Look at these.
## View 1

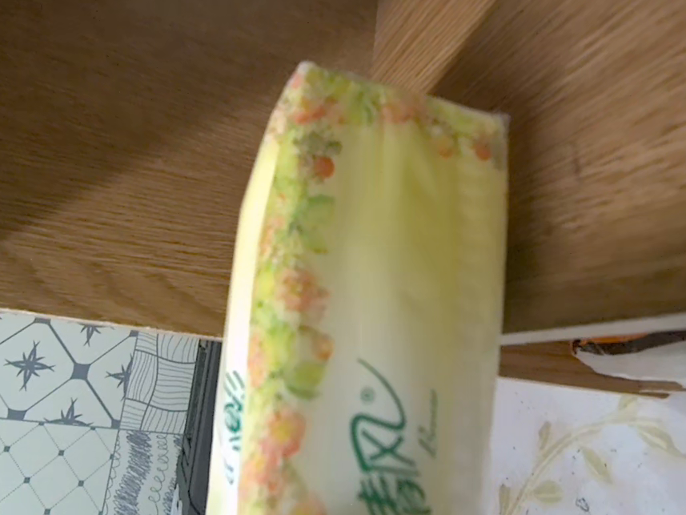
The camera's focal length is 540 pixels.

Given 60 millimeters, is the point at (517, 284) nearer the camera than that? no
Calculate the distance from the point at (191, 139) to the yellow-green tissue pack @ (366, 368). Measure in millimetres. 146 millimeters
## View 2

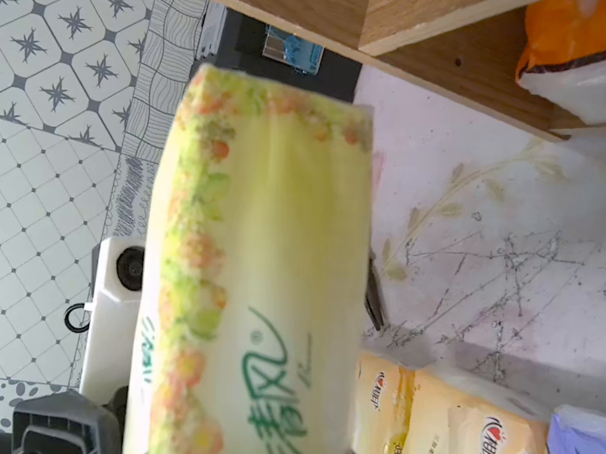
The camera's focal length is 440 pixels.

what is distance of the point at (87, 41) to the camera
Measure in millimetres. 683 millimeters
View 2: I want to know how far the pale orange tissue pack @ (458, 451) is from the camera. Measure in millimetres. 288 millimeters
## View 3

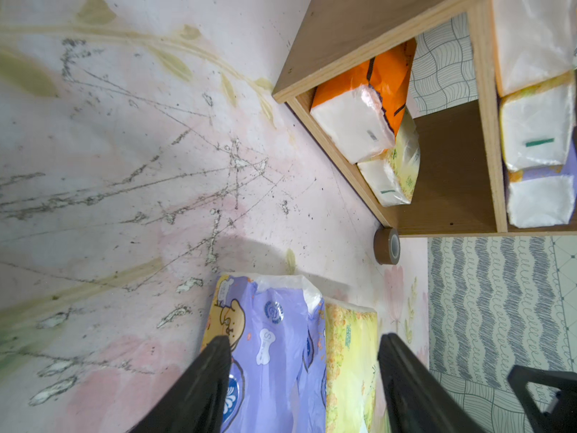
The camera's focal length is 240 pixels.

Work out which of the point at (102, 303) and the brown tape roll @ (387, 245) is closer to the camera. the point at (102, 303)
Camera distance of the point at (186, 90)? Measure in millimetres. 180 millimeters
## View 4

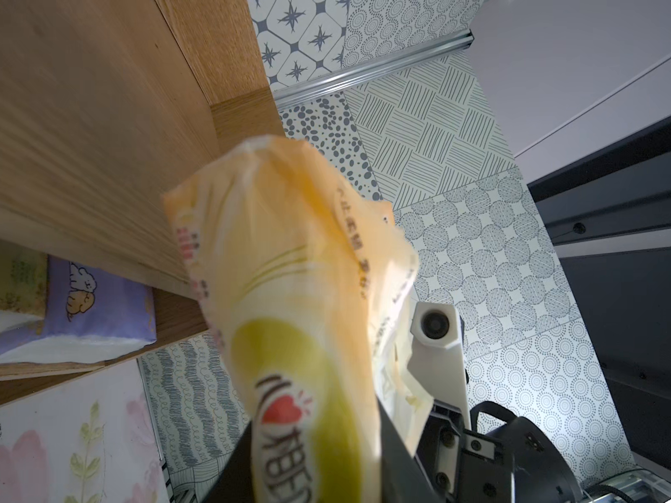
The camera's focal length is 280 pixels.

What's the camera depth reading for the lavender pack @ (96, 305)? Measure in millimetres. 194 millimeters
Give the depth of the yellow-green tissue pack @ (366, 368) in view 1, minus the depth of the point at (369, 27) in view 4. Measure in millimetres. -519 millimeters
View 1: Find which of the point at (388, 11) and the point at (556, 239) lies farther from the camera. the point at (388, 11)
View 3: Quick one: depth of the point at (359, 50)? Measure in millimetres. 177 millimeters
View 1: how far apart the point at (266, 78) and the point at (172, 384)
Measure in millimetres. 581 millimeters
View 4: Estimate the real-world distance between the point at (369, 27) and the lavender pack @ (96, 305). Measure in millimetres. 677 millimeters
